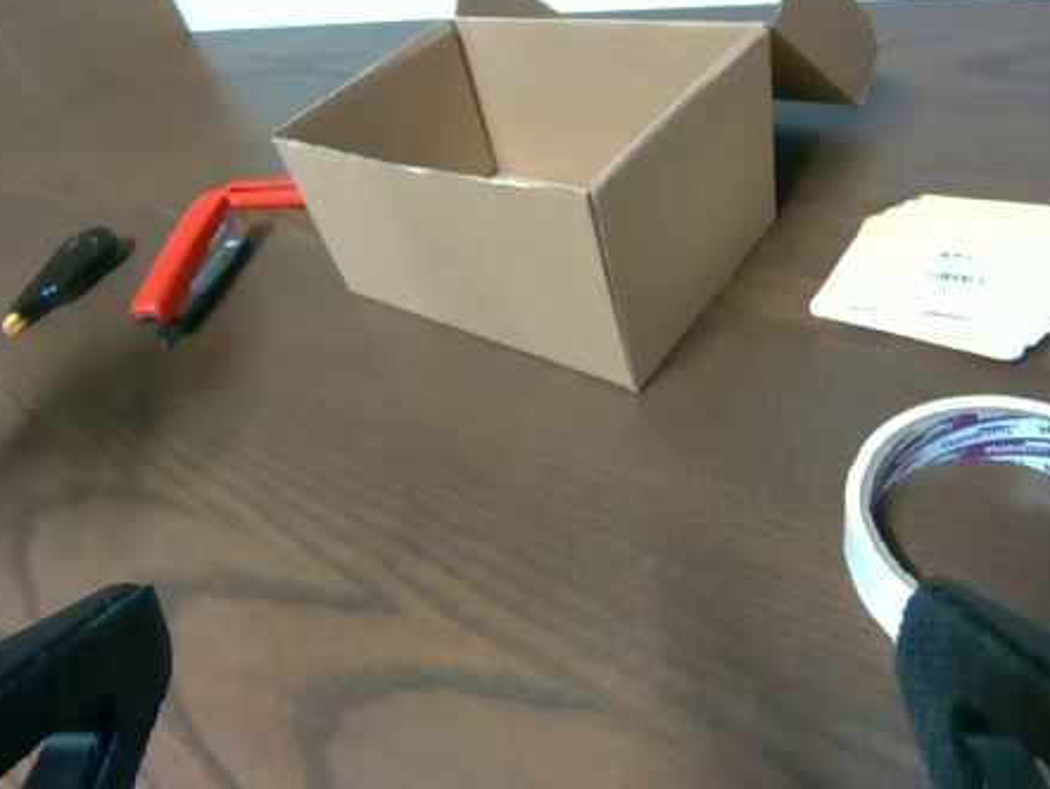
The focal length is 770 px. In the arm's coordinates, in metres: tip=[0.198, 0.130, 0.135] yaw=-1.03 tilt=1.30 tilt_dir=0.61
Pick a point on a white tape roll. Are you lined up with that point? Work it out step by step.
White tape roll: pixel (1013, 431)
Where the gripper would land, going straight down: below the image
Error right in the image ≈ 0.124 m
Error up in the image ≈ 0.121 m
Image right, in the arm's axes = (cos(yaw), sin(yaw)) = (cos(-1.03), sin(-1.03)) = (0.515, -0.857)
Image up, in the arm's axes = (-sin(yaw), cos(yaw)) = (0.857, 0.515)
Move = error right × image right + error up × image up = 0.124 × (0.515, -0.857) + 0.121 × (0.857, 0.515) = (0.168, -0.044) m
Goal = tip + move = (0.198, 0.130) + (0.168, -0.044) = (0.366, 0.086) m
Distance to move = √(0.168² + (-0.044)²) = 0.174 m
Lined up (within 0.02 m)? 0.174 ≥ 0.02, so no
